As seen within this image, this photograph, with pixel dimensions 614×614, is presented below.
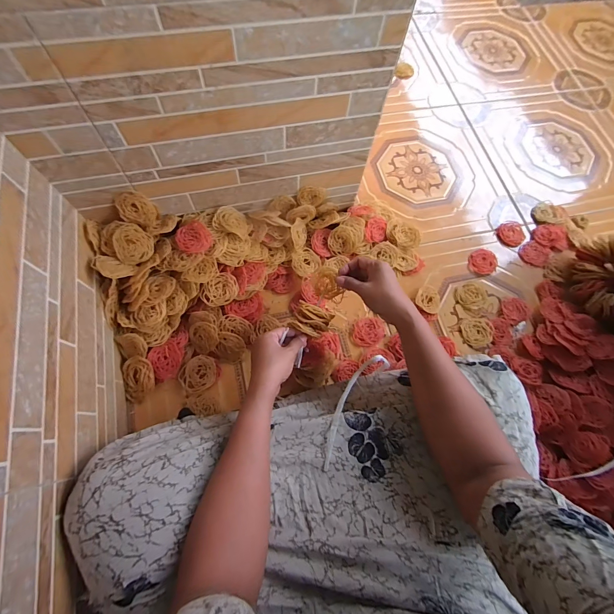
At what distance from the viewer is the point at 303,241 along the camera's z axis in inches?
25.75

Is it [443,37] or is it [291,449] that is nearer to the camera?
[291,449]

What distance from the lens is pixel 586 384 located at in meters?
0.567

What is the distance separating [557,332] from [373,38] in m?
0.591

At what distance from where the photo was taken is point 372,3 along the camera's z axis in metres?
0.360

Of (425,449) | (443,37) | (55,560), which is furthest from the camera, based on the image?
(443,37)

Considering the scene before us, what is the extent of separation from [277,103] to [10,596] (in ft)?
1.945

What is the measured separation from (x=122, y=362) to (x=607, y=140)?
1.296m

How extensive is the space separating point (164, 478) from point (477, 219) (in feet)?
2.577

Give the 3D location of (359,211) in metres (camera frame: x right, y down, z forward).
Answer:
(0.109, -0.198, 0.670)

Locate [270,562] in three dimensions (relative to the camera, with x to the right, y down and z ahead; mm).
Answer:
(-42, 294, 371)

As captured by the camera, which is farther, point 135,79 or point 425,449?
point 425,449

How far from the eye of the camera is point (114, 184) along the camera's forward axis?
1.635ft

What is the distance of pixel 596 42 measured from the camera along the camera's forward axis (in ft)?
3.351

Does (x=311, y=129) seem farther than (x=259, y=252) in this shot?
No

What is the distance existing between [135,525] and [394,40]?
0.629m

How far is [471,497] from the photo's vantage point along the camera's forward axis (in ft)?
1.218

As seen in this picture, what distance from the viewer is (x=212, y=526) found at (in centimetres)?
33.1

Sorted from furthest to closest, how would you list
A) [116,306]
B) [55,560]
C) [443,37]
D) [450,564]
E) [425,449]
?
[443,37] > [116,306] > [425,449] > [450,564] > [55,560]

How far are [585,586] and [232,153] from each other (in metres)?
0.593

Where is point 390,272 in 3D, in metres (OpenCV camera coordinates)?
(0.127, -0.053, 0.488)

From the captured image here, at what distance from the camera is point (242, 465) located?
0.370 meters

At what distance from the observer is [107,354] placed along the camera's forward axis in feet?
1.713
